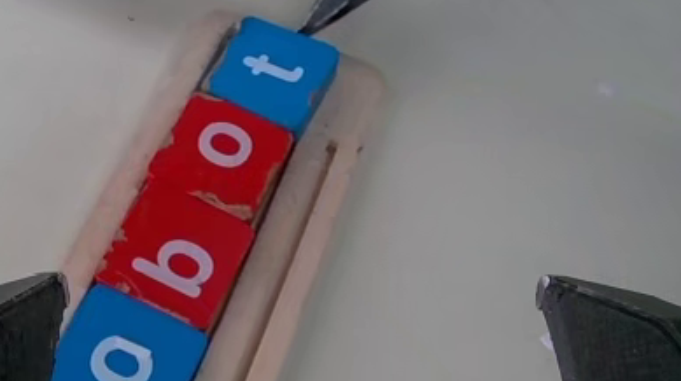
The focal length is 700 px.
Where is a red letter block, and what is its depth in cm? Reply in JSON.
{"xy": [224, 158], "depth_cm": 19.1}
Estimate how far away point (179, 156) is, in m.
0.190
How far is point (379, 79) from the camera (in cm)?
21.5
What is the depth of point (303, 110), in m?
0.198
